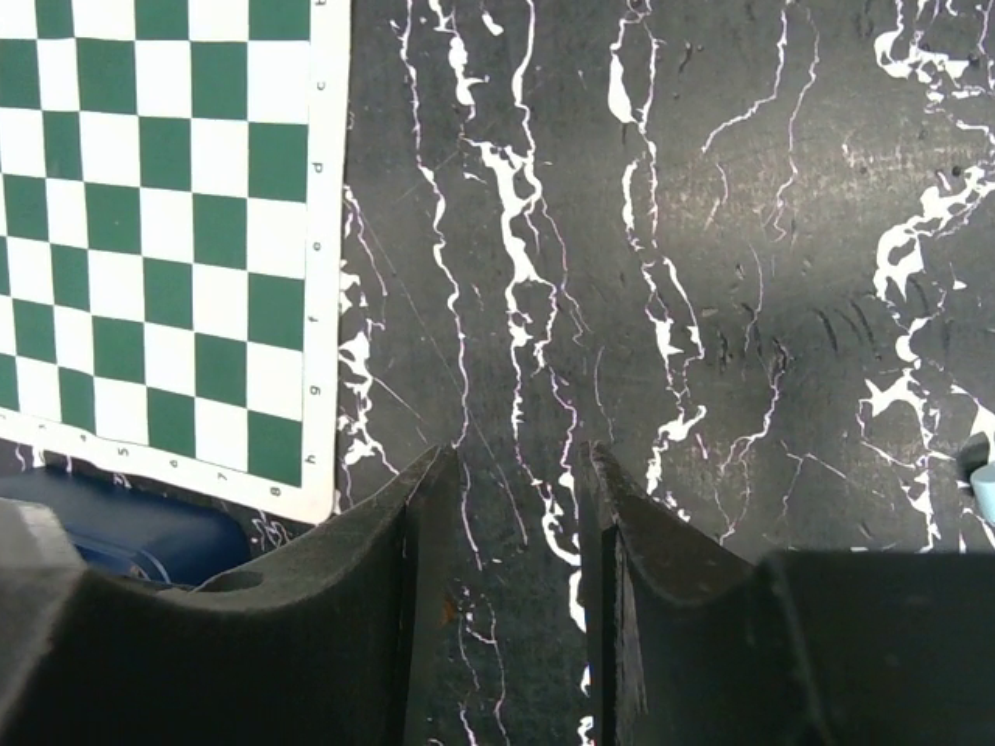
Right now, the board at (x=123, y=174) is 0.336 metres from the gripper tips.
